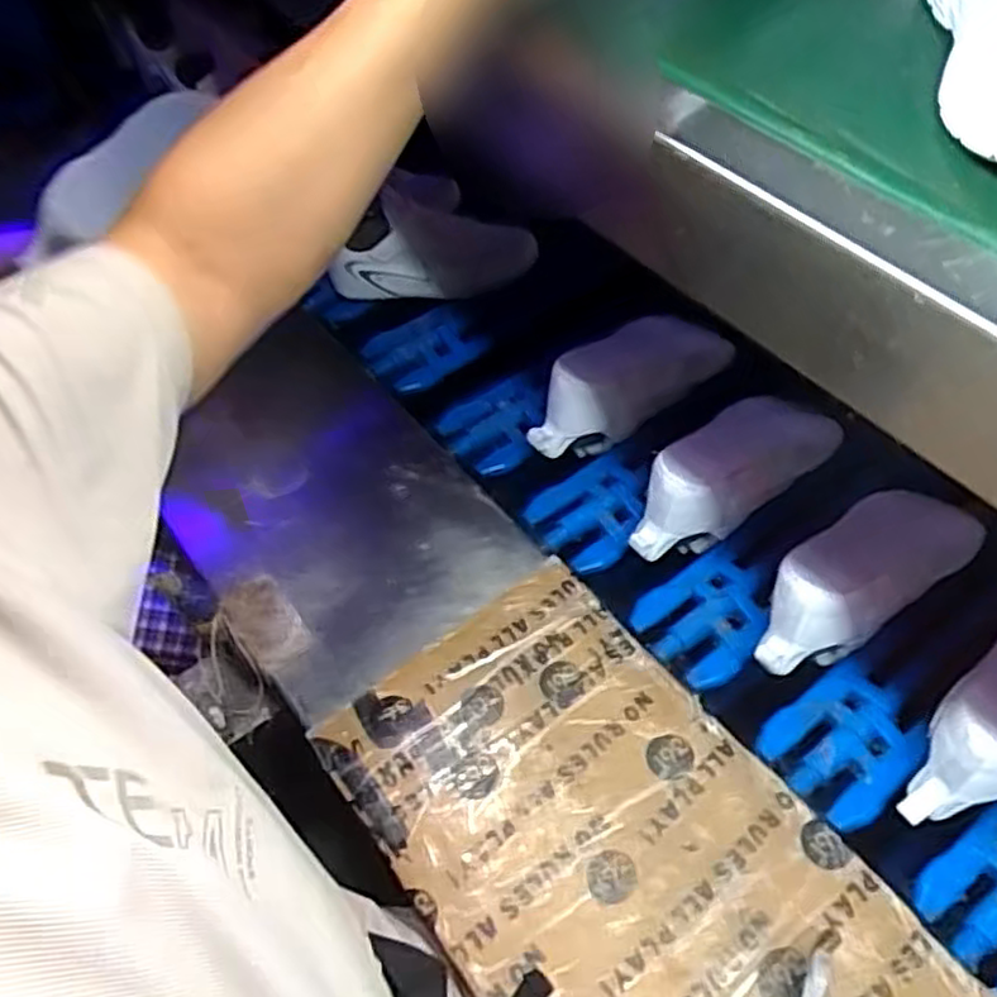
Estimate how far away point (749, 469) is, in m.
0.701
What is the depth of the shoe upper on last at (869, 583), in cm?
66.3
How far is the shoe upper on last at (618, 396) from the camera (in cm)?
81.0
